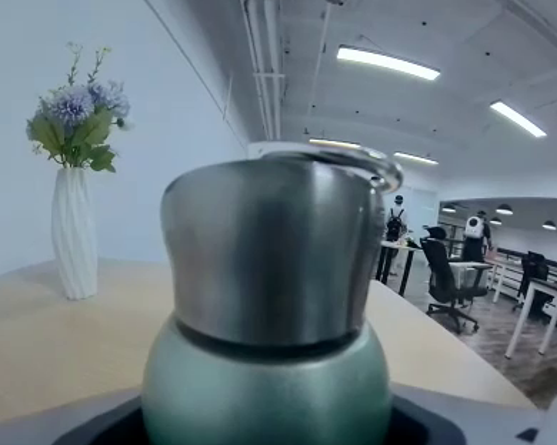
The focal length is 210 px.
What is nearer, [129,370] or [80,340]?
[129,370]

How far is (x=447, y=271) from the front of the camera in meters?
1.95

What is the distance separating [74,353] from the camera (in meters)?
0.14

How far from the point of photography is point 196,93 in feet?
6.13

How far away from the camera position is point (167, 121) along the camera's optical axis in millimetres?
1398

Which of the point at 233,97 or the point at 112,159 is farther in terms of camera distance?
the point at 233,97

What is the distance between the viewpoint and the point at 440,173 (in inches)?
203.83

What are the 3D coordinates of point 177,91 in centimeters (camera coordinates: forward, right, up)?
(151.2, -73.4, 103.7)

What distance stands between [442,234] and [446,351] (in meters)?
2.52

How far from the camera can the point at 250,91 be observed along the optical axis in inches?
165.50

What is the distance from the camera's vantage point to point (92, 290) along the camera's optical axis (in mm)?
280

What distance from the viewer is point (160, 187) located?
133.2 centimetres

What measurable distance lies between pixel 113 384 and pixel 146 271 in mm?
394

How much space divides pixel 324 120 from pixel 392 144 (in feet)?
5.92

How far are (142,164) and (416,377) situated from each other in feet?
4.66

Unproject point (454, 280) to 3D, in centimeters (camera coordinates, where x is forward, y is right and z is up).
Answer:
(194.1, 192.5, -51.6)

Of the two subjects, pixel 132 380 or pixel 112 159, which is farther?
pixel 112 159
